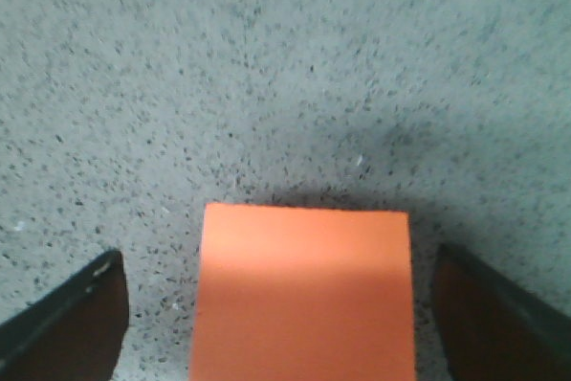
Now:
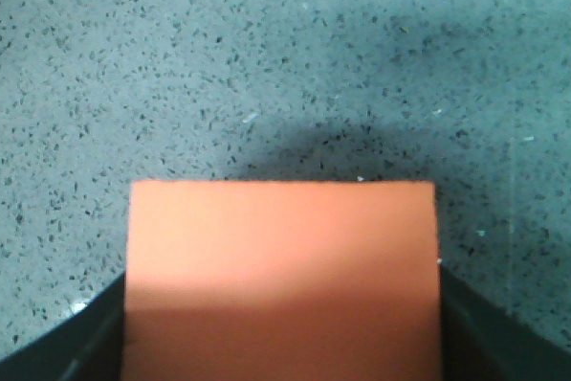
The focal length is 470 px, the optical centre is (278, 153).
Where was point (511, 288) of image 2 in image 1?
out of view
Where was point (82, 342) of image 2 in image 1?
on the gripper
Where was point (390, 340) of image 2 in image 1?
on the gripper
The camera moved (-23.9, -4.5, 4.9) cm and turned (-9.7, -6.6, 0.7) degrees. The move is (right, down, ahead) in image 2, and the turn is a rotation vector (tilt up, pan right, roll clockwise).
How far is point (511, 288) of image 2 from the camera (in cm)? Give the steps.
In image 1: out of view, so can't triangulate
Depth: about 16.3 cm
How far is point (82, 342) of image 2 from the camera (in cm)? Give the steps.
In image 1: it moves with the camera, so can't triangulate
Depth: about 7.1 cm
